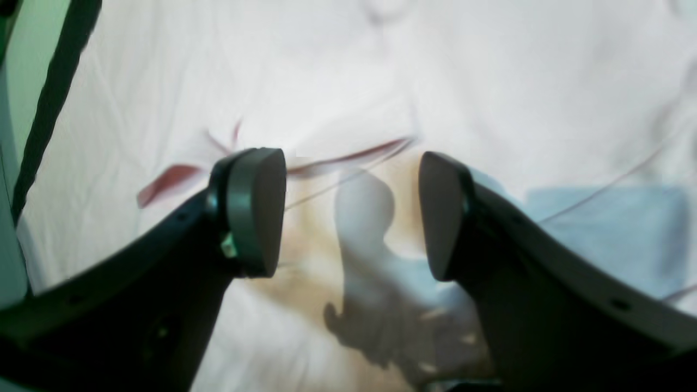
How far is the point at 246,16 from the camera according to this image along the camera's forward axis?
0.590 ft

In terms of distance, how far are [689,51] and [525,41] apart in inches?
1.85

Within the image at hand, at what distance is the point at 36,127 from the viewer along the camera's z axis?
37.3 cm

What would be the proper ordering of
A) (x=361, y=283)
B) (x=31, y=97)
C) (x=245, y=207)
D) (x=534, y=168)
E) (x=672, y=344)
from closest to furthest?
(x=672, y=344) → (x=245, y=207) → (x=534, y=168) → (x=361, y=283) → (x=31, y=97)

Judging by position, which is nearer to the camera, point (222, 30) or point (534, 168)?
point (534, 168)

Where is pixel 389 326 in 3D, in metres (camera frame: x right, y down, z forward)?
(0.020, 0.066, 0.150)

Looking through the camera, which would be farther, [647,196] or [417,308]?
[417,308]

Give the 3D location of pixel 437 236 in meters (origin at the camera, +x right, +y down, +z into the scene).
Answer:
(0.029, 0.013, 0.096)

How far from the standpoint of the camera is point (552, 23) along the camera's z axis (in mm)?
107

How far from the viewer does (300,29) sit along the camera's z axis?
0.528ft

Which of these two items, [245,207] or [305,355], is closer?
[245,207]

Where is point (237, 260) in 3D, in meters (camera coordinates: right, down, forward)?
(-0.032, 0.019, 0.086)

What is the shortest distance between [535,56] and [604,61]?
0.02m

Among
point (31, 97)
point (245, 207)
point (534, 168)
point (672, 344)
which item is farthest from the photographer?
point (31, 97)

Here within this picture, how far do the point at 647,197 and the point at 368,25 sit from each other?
0.424ft

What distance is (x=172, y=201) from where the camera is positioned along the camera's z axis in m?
0.23

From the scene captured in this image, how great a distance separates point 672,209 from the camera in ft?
0.32

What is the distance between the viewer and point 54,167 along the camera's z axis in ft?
1.15

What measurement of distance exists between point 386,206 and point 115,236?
28.6cm

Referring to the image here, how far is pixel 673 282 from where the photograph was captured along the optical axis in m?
0.10

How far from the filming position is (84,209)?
1.044 ft

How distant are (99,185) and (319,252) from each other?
26.7 cm
